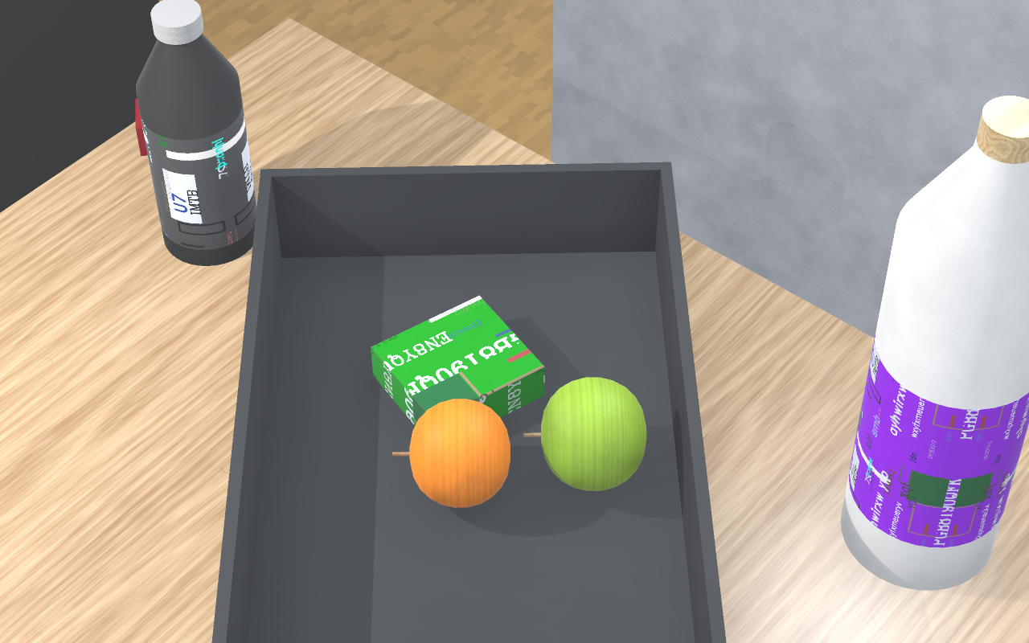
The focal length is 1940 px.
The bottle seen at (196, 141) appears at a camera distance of 1.2 m.
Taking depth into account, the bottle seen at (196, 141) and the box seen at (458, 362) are 0.2 m apart.
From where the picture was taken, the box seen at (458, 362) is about 1.2 m away.
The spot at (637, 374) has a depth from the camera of 1.2 m.
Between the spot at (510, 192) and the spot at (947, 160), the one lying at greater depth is the spot at (947, 160).
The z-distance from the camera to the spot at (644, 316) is 1.2 m.
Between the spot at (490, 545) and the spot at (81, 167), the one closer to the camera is the spot at (490, 545).
